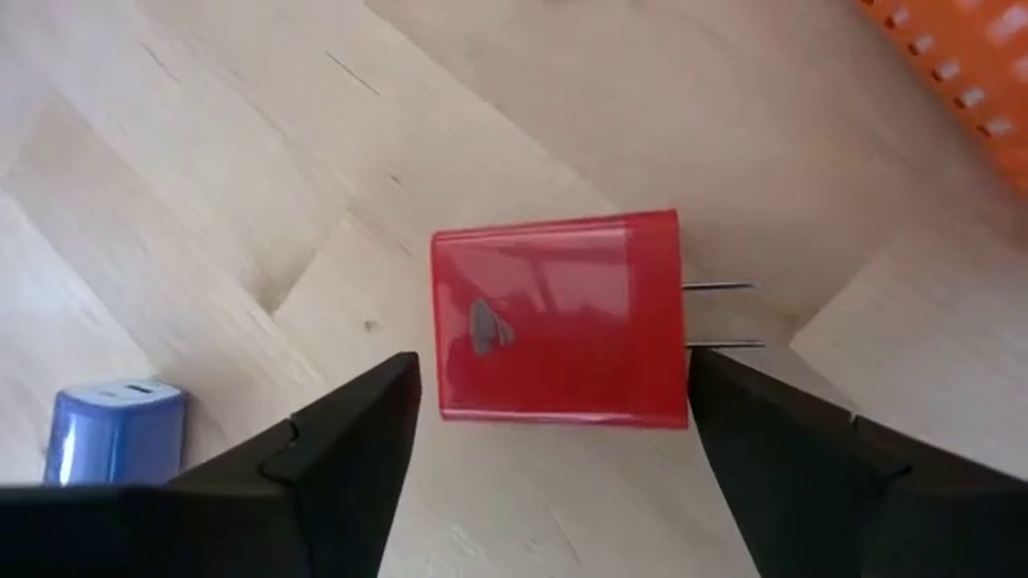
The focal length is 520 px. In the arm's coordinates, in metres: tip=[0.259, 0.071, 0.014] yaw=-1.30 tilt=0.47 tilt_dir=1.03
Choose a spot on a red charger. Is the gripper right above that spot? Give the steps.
Red charger: pixel (553, 318)
Going straight down, the gripper lands at: (562, 375)
Offset right in the picture: about -0.002 m
Offset up in the picture: about 0.012 m
Picture right, in the arm's axes = (cos(yaw), sin(yaw)) = (cos(-1.30), sin(-1.30)) = (0.267, -0.964)
Picture up, in the arm's axes = (-sin(yaw), cos(yaw)) = (0.964, 0.267)
Move = offset right * picture right + offset up * picture up = -0.002 * (0.267, -0.964) + 0.012 * (0.964, 0.267) = (0.011, 0.005) m
Target = tip + move = (0.259, 0.071) + (0.011, 0.005) = (0.270, 0.076) m
Length of the move = sqrt(0.011^2 + 0.005^2) = 0.012 m
Lined up (within 0.02 m)? 0.012 < 0.02, so yes
